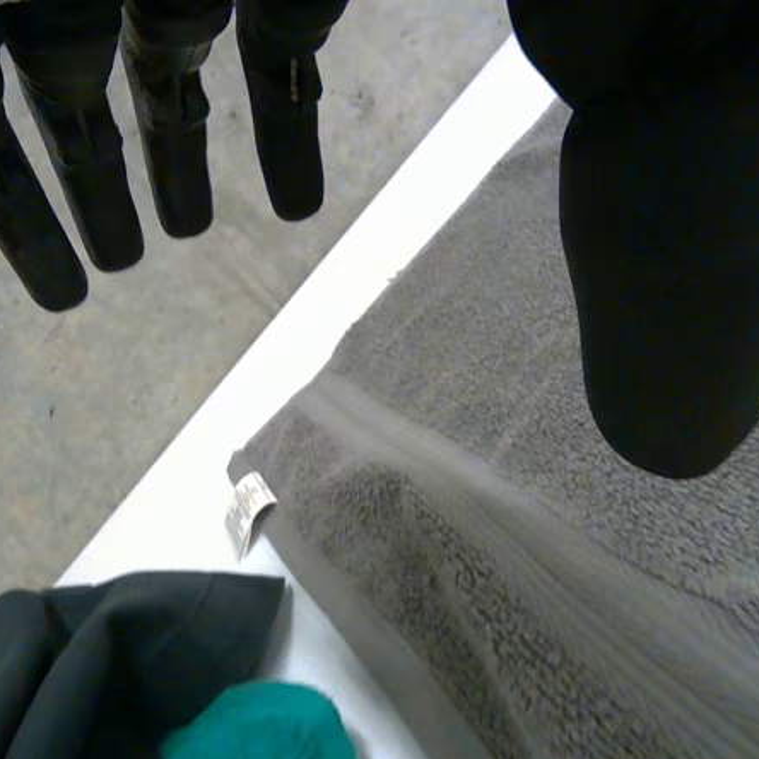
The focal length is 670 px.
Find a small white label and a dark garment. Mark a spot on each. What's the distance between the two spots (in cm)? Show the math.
Small white label: at (247, 510), depth: about 40.6 cm
Dark garment: at (70, 682), depth: about 21.4 cm
Offset across the image: about 5.2 cm
Depth offset = 40.6 - 21.4 = 19.2 cm
Straight-line distance = sqrt(offset across the image^2 + depth offset^2) = sqrt(5.2^2 + 19.2^2) = 19.9 cm
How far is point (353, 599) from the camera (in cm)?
29.2
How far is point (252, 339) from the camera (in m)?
0.648
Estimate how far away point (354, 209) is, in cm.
67.0
